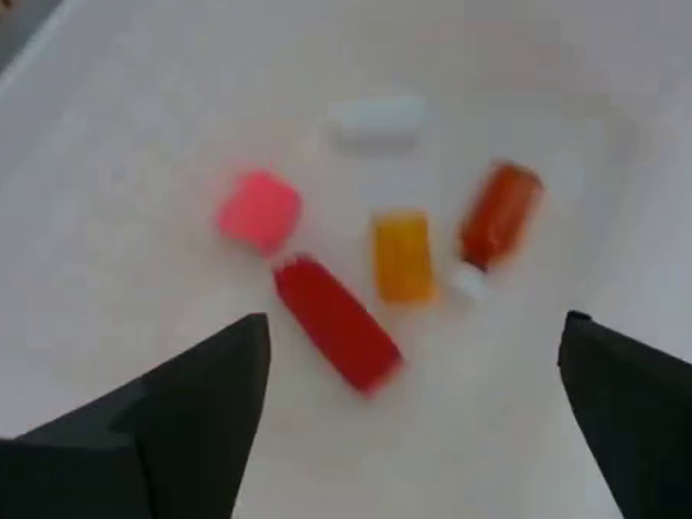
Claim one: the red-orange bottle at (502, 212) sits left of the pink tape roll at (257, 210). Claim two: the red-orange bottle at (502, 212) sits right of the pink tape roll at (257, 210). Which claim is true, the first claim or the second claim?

the second claim

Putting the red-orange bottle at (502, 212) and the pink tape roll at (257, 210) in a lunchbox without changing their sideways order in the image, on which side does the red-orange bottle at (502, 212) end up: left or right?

right

